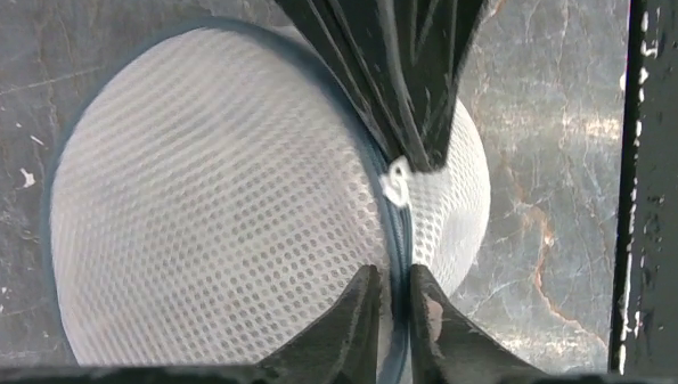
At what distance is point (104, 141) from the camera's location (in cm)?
18.8

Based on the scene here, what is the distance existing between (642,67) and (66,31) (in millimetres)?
345

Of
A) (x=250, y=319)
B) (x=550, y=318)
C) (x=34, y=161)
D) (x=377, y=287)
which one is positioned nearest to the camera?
(x=377, y=287)

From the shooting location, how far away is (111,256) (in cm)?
18.8

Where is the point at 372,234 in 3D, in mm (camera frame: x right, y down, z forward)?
(10, 12, 142)

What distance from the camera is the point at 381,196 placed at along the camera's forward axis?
0.143m

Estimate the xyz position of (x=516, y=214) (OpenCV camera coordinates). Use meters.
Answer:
(0.108, 0.014, 0.288)

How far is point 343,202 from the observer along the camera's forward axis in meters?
0.147

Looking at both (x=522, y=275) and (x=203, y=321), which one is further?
(x=522, y=275)

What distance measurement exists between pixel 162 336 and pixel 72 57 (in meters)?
0.205

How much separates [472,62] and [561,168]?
8.4 centimetres

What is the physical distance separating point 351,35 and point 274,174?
62 mm

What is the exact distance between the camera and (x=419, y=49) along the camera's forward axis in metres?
0.121

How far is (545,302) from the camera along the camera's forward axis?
284mm

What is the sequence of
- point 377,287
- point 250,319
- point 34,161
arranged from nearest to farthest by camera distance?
point 377,287, point 250,319, point 34,161

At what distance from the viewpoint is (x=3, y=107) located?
0.309 metres

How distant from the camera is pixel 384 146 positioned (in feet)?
0.457

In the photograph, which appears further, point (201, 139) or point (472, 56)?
point (472, 56)

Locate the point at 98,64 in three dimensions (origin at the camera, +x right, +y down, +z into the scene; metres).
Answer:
(-0.138, -0.074, 0.307)

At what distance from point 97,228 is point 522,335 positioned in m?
0.231

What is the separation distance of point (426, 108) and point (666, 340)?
0.257m

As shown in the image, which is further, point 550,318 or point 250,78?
point 550,318

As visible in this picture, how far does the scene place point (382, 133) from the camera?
13.5 cm
